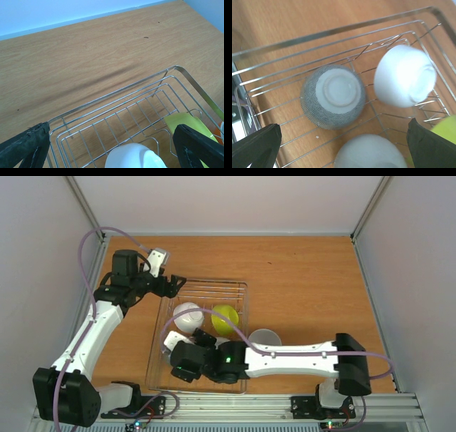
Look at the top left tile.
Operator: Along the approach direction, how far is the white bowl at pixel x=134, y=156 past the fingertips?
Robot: 60 mm along the approach axis.
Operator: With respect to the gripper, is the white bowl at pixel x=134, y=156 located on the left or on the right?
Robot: Right, that's it.
